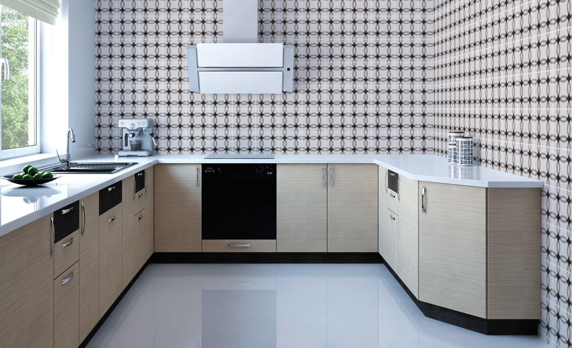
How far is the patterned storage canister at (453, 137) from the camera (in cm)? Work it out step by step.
Edges: (447, 135), (464, 135)
Real size ≈ 12.0 cm
Size in the image = 464 - 447 = 17 px
Focal length ≈ 540 px
Depth = focal length * real size / size in the image = 540 * 12.0 / 17 = 381.2 cm
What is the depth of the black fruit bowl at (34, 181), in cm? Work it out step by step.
Edges: (1, 177), (59, 177)
Real size ≈ 27.8 cm
Size in the image = 59 - 1 = 58 px
Depth = focal length * real size / size in the image = 540 * 27.8 / 58 = 258.8 cm
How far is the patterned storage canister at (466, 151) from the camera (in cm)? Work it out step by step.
Edges: (464, 136), (465, 165)
Real size ≈ 19.6 cm
Size in the image = sqrt((465 - 464)^2 + (165 - 136)^2) = 29 px
Depth = focal length * real size / size in the image = 540 * 19.6 / 29 = 365.0 cm
